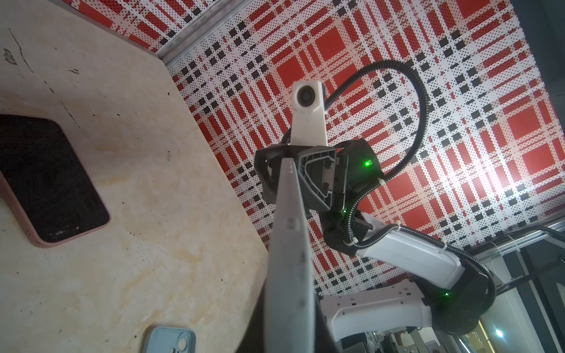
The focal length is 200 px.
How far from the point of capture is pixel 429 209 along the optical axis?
25.41 inches

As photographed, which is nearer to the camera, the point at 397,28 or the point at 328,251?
the point at 397,28

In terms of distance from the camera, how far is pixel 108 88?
37.8 cm

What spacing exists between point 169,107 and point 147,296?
0.431 meters

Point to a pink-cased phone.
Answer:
(45,180)

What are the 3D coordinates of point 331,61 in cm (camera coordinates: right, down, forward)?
(13.6, -32.5, 61.2)

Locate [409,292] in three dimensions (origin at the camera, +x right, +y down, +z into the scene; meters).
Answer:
(0.239, 0.216, 0.388)

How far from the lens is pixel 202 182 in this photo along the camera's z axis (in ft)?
1.674

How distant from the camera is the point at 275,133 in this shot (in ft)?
2.190

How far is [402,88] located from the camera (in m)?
0.599

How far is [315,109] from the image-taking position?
9.31 inches

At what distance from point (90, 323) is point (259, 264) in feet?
1.313

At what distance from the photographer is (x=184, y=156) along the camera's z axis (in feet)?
1.611

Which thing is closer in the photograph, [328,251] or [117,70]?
[117,70]

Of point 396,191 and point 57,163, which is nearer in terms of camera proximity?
point 57,163

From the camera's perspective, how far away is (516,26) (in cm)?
54.0

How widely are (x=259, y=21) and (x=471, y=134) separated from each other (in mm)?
724

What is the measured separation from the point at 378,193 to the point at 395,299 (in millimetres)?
335
